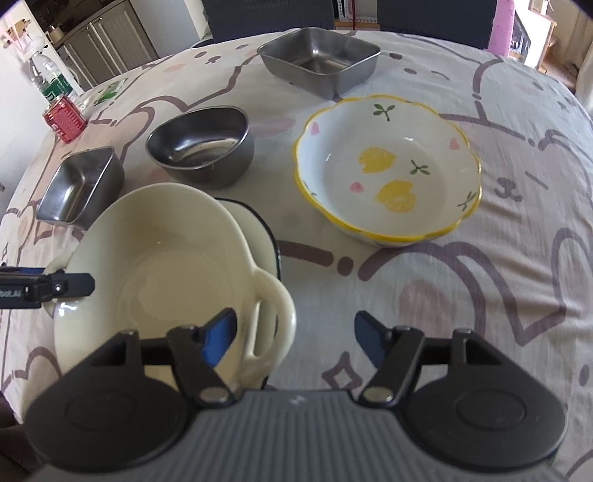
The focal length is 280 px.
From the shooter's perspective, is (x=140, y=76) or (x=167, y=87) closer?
(x=167, y=87)

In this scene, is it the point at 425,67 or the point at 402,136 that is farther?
the point at 425,67

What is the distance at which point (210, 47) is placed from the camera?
0.412m

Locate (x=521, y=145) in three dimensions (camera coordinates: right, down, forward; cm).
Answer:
(27.1, -12.8, 22.9)

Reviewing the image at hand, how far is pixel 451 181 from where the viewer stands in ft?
0.678

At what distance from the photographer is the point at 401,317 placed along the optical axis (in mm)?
187

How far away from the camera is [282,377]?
0.183 metres

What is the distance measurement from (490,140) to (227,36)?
0.837m

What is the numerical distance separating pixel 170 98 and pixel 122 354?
0.417 metres

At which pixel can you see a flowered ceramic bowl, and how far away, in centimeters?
(385, 167), 22.9 centimeters

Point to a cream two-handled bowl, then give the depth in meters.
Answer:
(171, 267), 0.191 meters

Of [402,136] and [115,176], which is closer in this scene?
[402,136]

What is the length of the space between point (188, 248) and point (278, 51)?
0.980 ft

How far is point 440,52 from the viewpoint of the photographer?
315mm

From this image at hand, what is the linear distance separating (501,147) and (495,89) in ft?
0.449

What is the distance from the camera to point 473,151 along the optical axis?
23.5cm

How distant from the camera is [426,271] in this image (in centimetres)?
19.7

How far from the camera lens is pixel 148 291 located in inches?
7.40

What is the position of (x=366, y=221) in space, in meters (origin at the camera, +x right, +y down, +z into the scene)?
(0.056, -0.025, 0.215)
